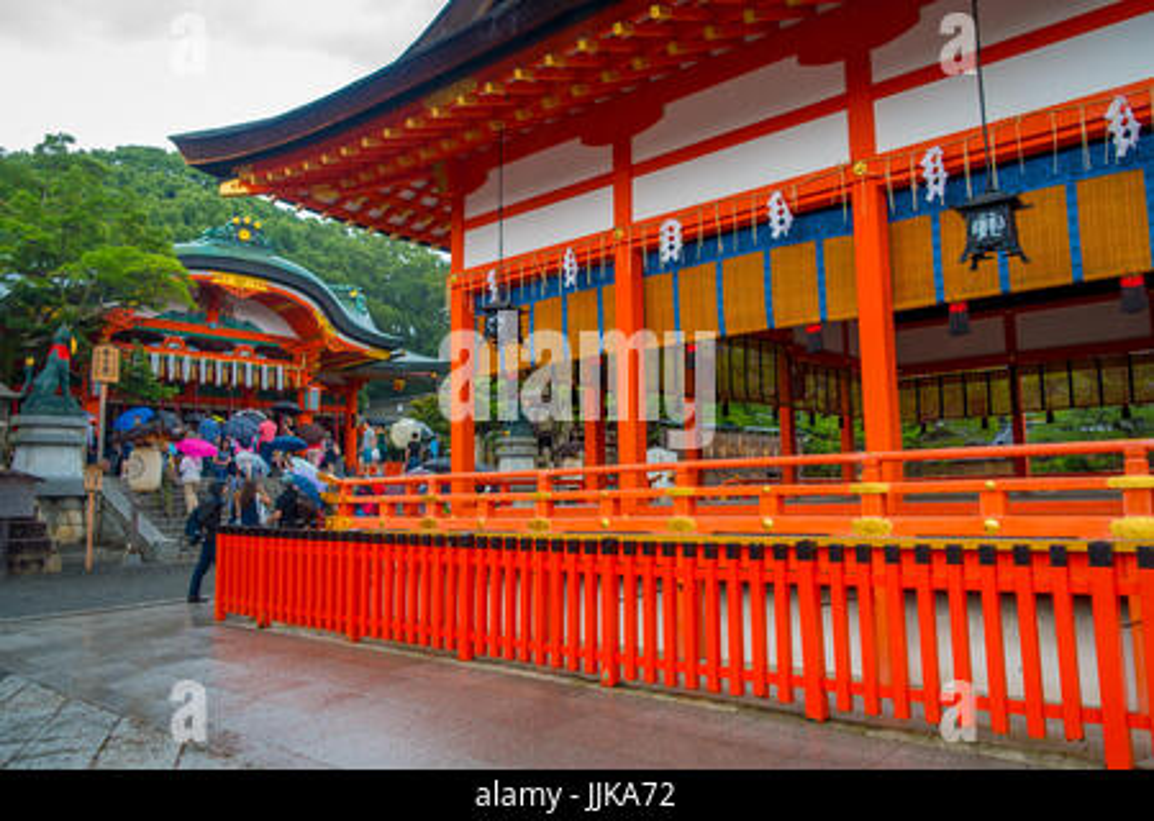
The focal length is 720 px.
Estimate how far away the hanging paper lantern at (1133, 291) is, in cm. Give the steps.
Opposite edges: (1134, 274), (1134, 313)
Real size ~ 29.5 cm
Apparent size = 313 - 274 = 39 px
Depth = focal length * real size / apparent size = 720 * 29.5 / 39 = 544.6 cm
